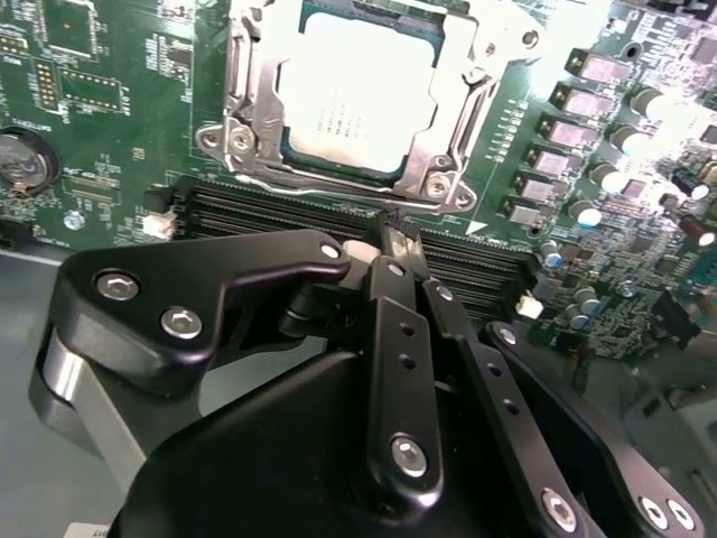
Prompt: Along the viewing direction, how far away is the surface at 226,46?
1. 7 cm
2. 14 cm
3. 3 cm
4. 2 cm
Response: 2. 14 cm

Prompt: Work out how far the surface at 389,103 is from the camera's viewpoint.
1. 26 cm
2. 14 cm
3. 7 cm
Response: 2. 14 cm

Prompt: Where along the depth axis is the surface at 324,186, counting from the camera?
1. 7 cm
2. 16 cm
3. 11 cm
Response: 2. 16 cm

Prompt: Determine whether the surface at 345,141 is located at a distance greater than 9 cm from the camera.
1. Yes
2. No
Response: 1. Yes

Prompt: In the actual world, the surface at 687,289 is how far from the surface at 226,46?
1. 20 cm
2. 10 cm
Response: 1. 20 cm

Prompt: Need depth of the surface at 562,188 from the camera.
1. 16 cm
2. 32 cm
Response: 1. 16 cm

